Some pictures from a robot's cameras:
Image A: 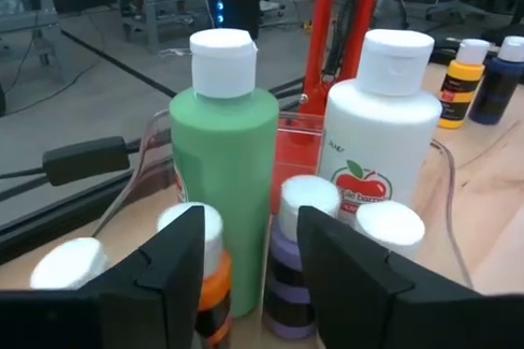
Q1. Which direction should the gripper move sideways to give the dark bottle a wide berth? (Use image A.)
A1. Left

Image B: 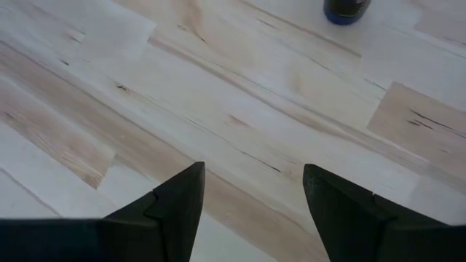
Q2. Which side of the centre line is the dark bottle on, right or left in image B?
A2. Right

